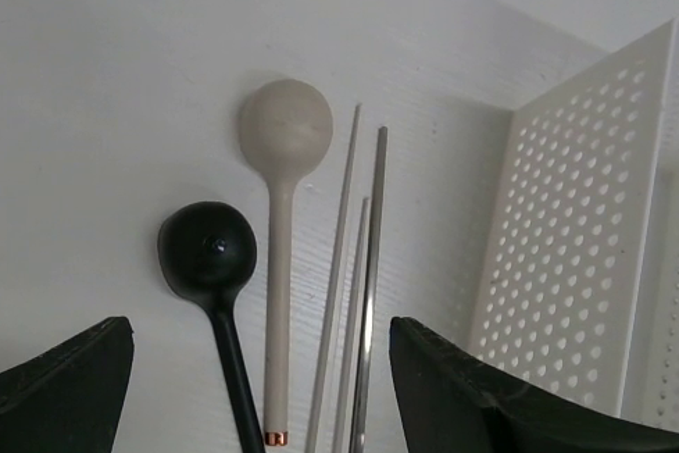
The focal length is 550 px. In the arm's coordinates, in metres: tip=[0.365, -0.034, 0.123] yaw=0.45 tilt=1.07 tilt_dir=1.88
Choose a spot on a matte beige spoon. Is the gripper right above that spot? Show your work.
Matte beige spoon: at (288, 116)
Where the gripper would land: (205, 342)
Error right in the picture ≈ 0.033 m
Error up in the picture ≈ 0.104 m
Picture right, in the arm's axes = (cos(yaw), sin(yaw)) = (cos(0.45), sin(0.45)) = (0.900, 0.435)
Picture up, in the arm's axes = (-sin(yaw), cos(yaw)) = (-0.435, 0.900)
Move = error right · picture right + error up · picture up = 0.033 · (0.900, 0.435) + 0.104 · (-0.435, 0.900) = (-0.016, 0.108) m
New position = tip + move = (0.365, -0.034) + (-0.016, 0.108) = (0.349, 0.074) m
Length of the move = √((-0.016)² + 0.108²) = 0.109 m
Lined up (within 0.02 m)? 0.109 ≥ 0.02, so no
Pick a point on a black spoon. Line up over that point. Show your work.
Black spoon: at (207, 241)
Where the gripper would land: (205, 342)
Error right in the picture ≈ -0.003 m
Error up in the picture ≈ 0.044 m
Picture right, in the arm's axes = (cos(yaw), sin(yaw)) = (cos(0.45), sin(0.45)) = (0.900, 0.435)
Picture up, in the arm's axes = (-sin(yaw), cos(yaw)) = (-0.435, 0.900)
Move = error right · picture right + error up · picture up = -0.003 · (0.900, 0.435) + 0.044 · (-0.435, 0.900) = (-0.022, 0.038) m
New position = tip + move = (0.365, -0.034) + (-0.022, 0.038) = (0.343, 0.004) m
Length of the move = √((-0.022)² + 0.038²) = 0.044 m
Already lined up (within 0.02 m)? 0.044 ≥ 0.02, so no
